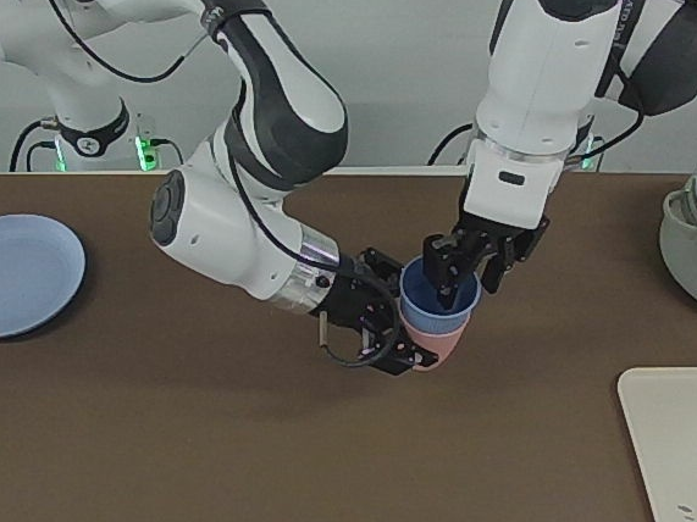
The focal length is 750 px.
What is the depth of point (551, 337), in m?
1.065
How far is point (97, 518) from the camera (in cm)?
89.7
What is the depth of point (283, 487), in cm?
92.4
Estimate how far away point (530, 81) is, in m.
0.578
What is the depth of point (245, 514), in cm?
90.2
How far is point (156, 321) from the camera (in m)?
1.066
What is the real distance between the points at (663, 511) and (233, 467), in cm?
52.6
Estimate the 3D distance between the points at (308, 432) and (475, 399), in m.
0.228
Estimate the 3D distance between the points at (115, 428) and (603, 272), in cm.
73.9
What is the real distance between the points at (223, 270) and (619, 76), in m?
0.384
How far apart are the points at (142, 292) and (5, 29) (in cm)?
41.7
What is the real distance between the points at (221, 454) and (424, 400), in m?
0.275
